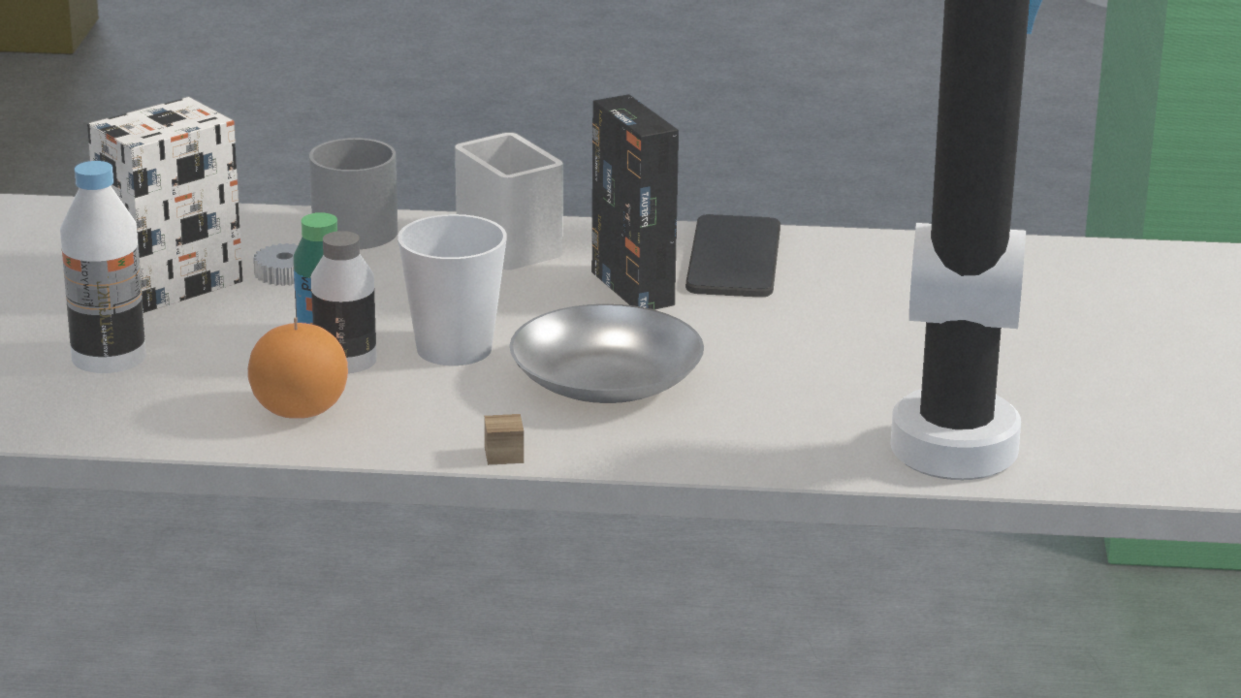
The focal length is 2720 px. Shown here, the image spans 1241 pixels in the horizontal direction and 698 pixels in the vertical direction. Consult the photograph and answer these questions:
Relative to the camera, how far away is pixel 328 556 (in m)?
3.33

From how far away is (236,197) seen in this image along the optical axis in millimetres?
2371

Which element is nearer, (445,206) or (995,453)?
(995,453)

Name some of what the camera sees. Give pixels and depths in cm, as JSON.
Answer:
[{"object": "box", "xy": [176, 196], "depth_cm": 232.9}, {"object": "cube", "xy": [504, 439], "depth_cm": 210.7}]

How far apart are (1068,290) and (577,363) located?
463 millimetres

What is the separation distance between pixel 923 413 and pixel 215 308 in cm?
64.2

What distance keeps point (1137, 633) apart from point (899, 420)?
1.18 metres

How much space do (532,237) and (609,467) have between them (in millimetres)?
383

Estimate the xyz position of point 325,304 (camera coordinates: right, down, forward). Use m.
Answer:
(-0.242, -0.036, 2.227)

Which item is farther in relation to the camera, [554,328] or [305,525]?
[305,525]

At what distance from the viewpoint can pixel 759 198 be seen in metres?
4.34

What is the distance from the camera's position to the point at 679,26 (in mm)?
5056

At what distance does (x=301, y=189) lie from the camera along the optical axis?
4.35m

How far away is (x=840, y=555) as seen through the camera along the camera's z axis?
334.8cm

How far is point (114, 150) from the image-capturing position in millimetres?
2305

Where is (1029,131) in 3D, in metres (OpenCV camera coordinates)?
(0.693, -0.369, 4.608)

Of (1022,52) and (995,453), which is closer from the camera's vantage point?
(1022,52)

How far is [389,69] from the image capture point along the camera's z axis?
15.879 ft
